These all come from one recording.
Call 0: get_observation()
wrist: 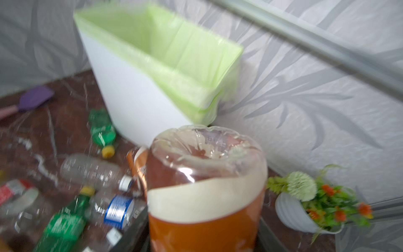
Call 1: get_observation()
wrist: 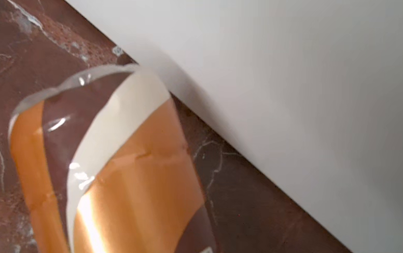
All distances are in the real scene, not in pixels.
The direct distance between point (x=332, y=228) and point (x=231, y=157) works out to 49 mm.
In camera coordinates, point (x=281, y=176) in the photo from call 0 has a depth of 540 mm.
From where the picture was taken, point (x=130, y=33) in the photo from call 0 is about 367 mm away.
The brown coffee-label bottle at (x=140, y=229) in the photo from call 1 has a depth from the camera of 89 mm.
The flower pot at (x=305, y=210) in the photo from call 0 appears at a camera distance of 359 mm.
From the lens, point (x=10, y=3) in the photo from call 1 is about 174 mm away.
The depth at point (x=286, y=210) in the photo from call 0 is 400 mm.
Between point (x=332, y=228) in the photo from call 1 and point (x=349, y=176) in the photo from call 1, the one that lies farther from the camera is point (x=332, y=228) in the photo from call 1.
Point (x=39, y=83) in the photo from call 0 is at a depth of 588 mm.
